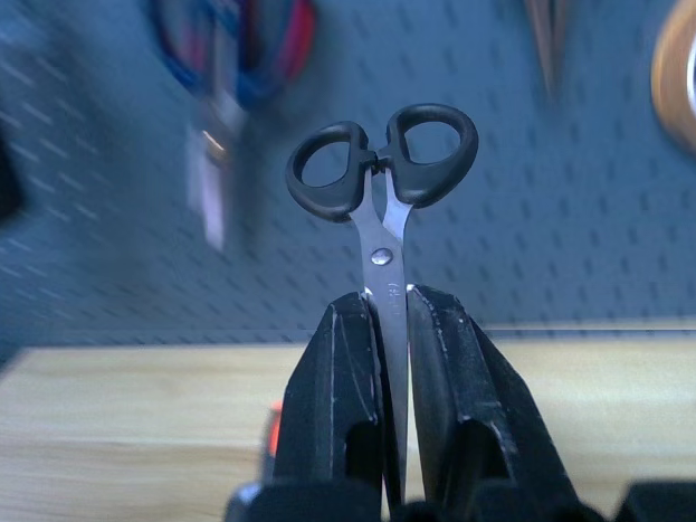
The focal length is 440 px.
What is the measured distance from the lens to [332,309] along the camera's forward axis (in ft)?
0.298

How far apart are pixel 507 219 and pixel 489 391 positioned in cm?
24.7

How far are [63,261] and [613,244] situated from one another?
0.432m

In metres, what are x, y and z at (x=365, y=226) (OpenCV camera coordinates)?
(0.005, -0.009, 0.115)

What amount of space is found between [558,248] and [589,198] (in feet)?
0.132

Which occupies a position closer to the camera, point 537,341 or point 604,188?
point 604,188

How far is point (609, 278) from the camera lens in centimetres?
30.7

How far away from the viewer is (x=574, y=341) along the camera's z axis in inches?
13.56

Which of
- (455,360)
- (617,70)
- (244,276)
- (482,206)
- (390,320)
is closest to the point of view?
(455,360)

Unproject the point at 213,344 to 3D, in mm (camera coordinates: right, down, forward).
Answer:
(-126, 79, 419)

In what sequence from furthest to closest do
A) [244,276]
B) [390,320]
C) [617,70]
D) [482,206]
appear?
[244,276] → [482,206] → [617,70] → [390,320]

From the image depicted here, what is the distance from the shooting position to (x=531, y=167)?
272 millimetres

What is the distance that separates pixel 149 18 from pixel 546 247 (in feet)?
0.927

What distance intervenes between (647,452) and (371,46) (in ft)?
0.998

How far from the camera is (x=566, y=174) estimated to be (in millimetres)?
272

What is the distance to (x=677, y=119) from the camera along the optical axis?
240mm

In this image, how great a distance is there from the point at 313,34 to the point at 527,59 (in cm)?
11.8

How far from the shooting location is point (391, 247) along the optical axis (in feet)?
0.366

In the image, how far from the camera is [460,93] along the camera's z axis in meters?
0.255

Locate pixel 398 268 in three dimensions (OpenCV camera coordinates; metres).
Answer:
(0.012, 0.002, 0.109)

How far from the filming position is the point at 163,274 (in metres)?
0.372

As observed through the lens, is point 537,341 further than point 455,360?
Yes
